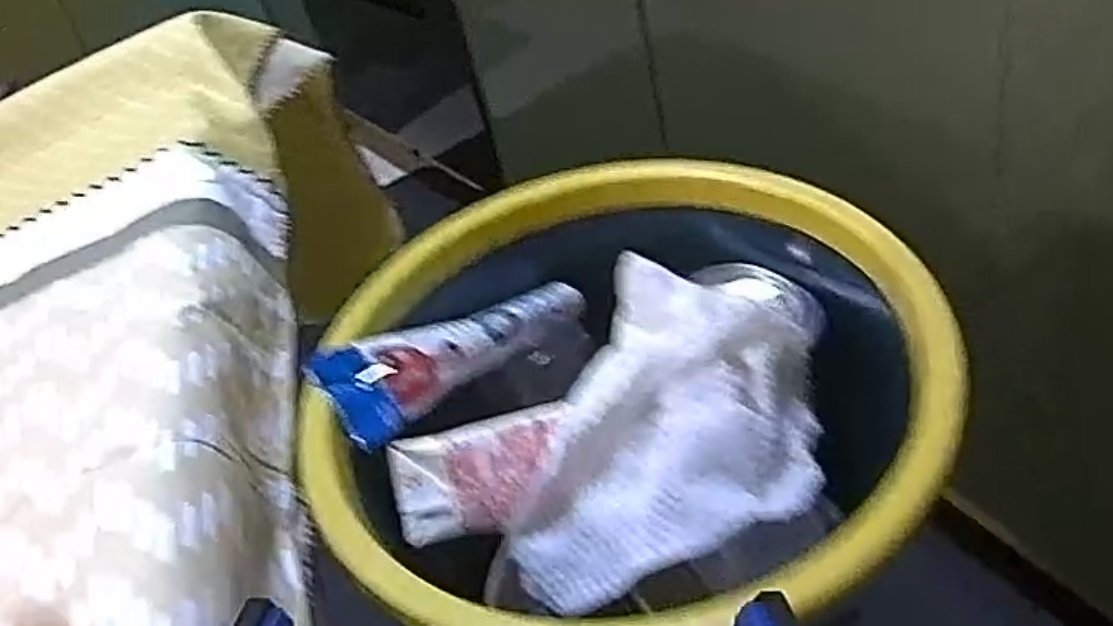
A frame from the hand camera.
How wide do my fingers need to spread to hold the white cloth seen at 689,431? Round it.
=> 3 inches
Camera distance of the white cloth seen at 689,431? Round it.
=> 12 inches
